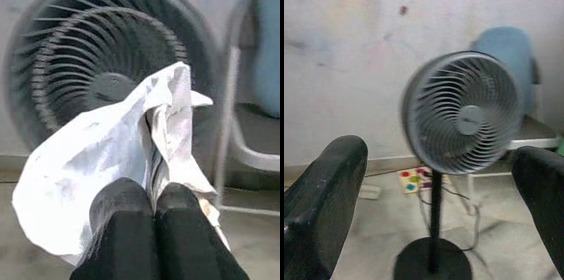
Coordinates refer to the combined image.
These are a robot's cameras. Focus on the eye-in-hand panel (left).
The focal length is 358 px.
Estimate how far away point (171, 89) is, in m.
0.108
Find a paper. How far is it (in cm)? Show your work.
Pixel: (108, 161)
Edge pixels: (14, 191), (191, 147)
Size in the image = sqrt((191 - 14)^2 + (191 - 147)^2) = 182 px
Real size ≈ 6.2 cm
Distance = focal length * real size / size in the image = 358 * 6.2 / 182 = 12.2 cm
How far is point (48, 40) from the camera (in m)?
0.402
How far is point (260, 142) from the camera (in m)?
0.862
